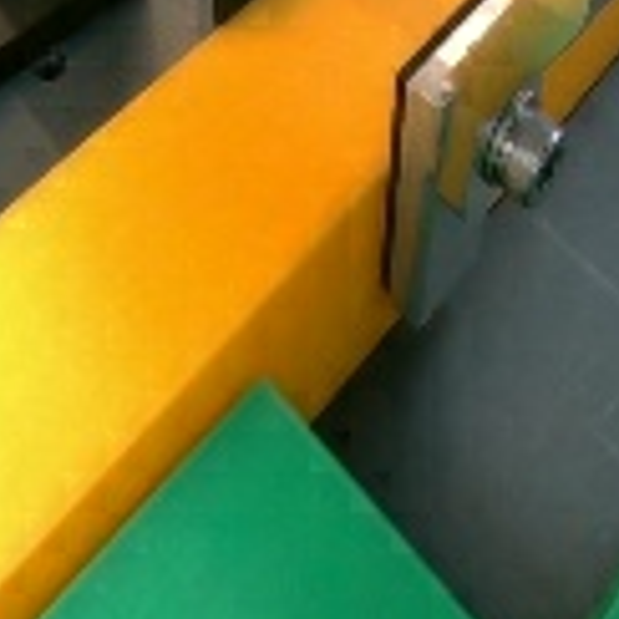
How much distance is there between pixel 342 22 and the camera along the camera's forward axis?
135mm

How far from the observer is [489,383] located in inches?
5.89

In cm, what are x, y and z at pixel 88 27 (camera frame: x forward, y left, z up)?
(18.9, 5.2, 5.0)

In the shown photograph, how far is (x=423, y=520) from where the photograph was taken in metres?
0.137

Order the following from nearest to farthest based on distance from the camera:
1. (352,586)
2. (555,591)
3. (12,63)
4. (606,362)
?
(352,586)
(555,591)
(606,362)
(12,63)

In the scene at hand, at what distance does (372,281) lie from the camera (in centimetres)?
13.5

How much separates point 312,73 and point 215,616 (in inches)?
2.63

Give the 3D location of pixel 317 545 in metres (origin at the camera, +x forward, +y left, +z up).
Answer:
(0.102, -0.001, -0.023)

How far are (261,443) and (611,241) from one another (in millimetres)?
93

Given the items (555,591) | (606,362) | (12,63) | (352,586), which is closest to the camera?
(352,586)

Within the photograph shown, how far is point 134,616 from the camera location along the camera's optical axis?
0.319 feet

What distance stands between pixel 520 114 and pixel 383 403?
51 millimetres

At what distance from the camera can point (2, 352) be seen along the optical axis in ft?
0.336

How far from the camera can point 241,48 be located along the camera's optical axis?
0.431ft

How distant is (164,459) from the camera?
105 mm

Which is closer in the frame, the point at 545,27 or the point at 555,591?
the point at 545,27

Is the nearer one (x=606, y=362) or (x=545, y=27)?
(x=545, y=27)

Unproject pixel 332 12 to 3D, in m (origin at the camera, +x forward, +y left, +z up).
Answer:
(0.137, -0.004, 0.038)

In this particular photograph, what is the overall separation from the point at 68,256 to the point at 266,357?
0.030 meters

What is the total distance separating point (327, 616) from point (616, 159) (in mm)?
114

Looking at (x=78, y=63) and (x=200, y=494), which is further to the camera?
(x=78, y=63)

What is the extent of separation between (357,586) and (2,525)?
0.044m

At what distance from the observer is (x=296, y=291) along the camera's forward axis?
114mm
